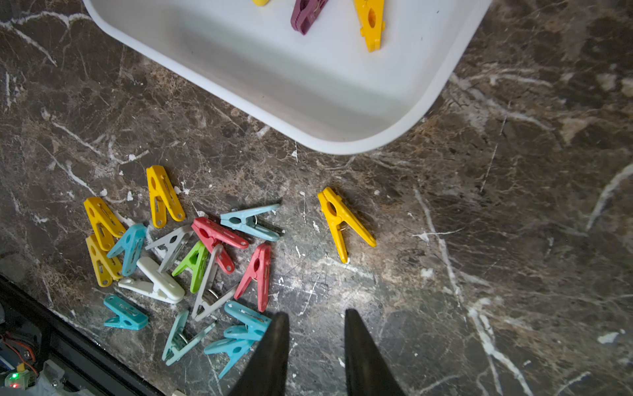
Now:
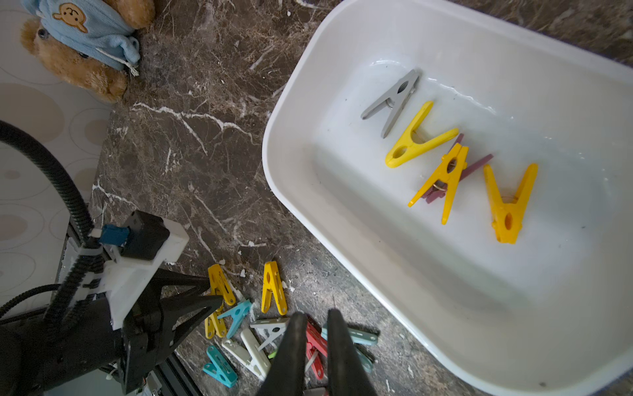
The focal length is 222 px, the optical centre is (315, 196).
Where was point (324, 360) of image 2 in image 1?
[232, 250]
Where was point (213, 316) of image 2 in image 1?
[102, 258]
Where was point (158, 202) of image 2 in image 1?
[7, 149]
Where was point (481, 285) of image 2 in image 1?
[362, 107]
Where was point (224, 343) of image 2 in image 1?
[122, 283]
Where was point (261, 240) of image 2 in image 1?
[142, 148]
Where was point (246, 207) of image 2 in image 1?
[117, 115]
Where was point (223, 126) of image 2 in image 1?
[68, 21]
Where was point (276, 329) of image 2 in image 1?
[173, 238]
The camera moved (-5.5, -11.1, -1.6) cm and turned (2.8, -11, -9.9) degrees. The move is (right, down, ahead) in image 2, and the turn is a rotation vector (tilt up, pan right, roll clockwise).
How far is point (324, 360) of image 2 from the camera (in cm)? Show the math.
In image 1: (232, 250)
Lens distortion: small, but non-square pixels can throw off triangulation
Depth ≈ 23.6 cm
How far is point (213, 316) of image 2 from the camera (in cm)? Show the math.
In image 1: (102, 258)
Lens distortion: small, but non-square pixels can throw off triangulation
Depth ≈ 29.6 cm
